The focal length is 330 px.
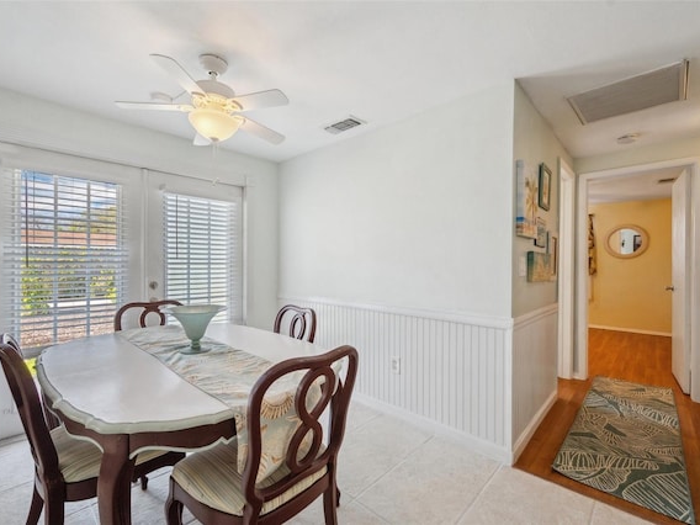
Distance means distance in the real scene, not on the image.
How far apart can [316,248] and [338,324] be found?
0.82m

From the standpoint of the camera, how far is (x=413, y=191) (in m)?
2.61

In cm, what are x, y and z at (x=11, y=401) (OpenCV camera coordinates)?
(-231, 95, 232)

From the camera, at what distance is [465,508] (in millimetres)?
1694

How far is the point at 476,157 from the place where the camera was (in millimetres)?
2233

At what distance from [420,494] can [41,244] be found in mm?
2990

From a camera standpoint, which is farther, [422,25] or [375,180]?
[375,180]

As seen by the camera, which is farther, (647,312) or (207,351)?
(647,312)

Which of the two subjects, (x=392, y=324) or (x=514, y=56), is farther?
(x=392, y=324)

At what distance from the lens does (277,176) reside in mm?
3900

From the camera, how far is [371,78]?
82.2 inches

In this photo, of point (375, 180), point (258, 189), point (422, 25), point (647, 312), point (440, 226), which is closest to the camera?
point (422, 25)

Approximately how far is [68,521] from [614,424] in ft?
11.6

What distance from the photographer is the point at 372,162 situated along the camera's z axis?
9.55 feet

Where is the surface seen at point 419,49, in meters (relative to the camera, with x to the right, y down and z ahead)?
(0.38, -1.15, 1.79)

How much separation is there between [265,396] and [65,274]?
231 cm

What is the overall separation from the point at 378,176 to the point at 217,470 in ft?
7.65

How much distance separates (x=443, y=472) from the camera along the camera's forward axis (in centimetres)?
199

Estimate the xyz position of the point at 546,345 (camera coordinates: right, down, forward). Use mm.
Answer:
(1658, 699, 2773)

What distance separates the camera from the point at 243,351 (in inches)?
69.9

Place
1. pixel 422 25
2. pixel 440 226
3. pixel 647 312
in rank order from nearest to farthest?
pixel 422 25 < pixel 440 226 < pixel 647 312

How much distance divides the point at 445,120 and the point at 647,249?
559 centimetres

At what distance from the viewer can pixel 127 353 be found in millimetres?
1757
